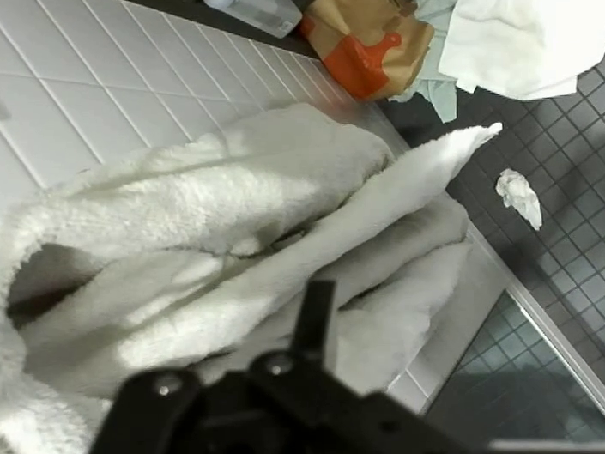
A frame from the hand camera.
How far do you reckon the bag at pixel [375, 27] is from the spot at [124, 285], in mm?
977 mm
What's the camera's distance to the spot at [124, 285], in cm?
29.3 cm
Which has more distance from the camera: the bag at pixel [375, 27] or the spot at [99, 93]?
the bag at pixel [375, 27]
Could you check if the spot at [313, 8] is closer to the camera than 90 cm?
nope
